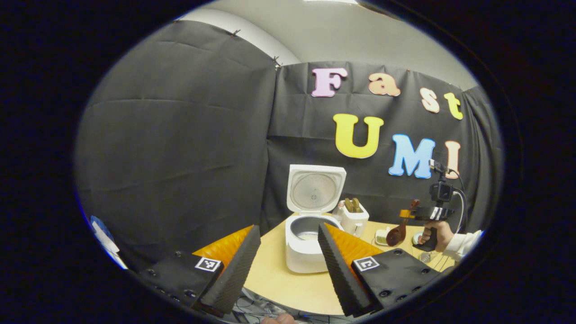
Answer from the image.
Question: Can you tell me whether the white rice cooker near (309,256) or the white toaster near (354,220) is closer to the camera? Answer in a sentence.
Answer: The white rice cooker is nearer the lens.

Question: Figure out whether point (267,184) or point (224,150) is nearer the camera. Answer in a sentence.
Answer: Point (224,150) sits closer.

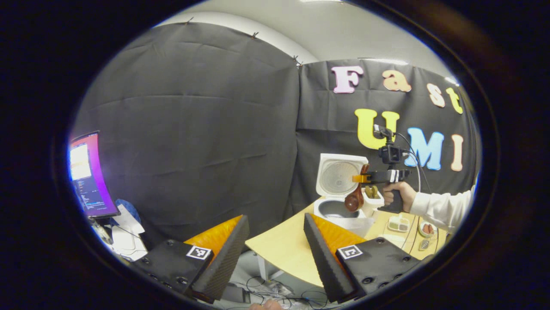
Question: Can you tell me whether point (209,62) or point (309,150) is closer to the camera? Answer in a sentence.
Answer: Point (209,62) is nearer the lens.

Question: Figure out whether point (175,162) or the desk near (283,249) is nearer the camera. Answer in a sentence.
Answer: The desk near (283,249) sits closer.

